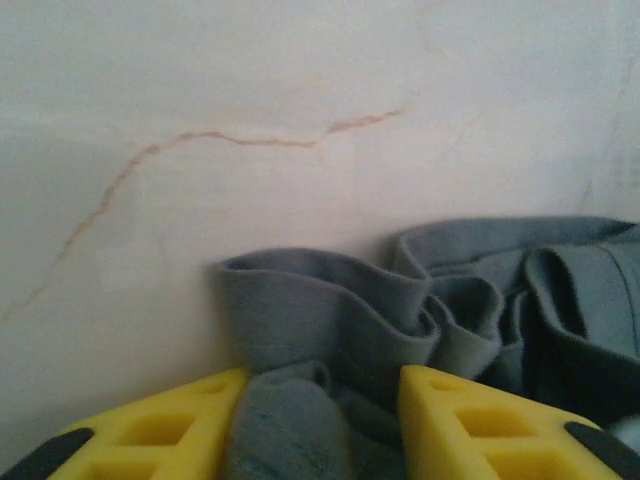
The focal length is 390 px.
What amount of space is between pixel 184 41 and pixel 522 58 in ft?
0.402

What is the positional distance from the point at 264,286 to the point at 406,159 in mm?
59

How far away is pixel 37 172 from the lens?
6.7 cm

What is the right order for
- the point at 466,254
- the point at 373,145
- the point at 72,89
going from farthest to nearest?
the point at 466,254
the point at 373,145
the point at 72,89

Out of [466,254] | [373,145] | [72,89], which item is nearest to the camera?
[72,89]

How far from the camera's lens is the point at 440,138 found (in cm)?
12.2

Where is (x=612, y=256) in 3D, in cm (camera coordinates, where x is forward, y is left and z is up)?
(15.0, -11.2, -0.7)

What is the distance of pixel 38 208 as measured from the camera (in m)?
0.067

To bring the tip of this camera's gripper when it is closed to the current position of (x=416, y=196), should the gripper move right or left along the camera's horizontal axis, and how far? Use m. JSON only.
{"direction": "right", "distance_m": 0.027}

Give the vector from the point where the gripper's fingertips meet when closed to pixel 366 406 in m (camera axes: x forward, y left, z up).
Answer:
(-0.002, -0.009, -0.004)

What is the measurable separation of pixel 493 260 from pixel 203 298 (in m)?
0.096

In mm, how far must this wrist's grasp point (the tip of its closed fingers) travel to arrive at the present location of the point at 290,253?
33

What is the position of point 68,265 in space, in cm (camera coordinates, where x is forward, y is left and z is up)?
(7.0, 4.6, -0.5)

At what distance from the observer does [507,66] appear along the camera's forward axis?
13.8 cm

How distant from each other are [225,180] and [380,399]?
6.2 cm

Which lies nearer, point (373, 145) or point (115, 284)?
point (115, 284)

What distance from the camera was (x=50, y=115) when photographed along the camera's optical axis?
2.64 inches

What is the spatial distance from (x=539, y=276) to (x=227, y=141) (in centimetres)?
11.6

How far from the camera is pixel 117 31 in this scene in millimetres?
71

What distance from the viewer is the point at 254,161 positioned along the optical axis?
3.49 inches

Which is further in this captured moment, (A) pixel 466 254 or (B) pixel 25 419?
(A) pixel 466 254

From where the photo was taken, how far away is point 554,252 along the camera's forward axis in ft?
0.456

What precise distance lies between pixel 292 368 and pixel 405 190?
61mm

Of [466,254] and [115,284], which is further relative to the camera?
[466,254]

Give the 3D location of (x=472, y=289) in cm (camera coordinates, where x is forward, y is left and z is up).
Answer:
(11.5, -4.5, -1.5)

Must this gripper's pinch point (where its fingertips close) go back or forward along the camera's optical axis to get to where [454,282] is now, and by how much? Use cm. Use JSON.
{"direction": "forward", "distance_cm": 2.1}

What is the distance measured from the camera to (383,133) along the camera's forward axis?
109mm
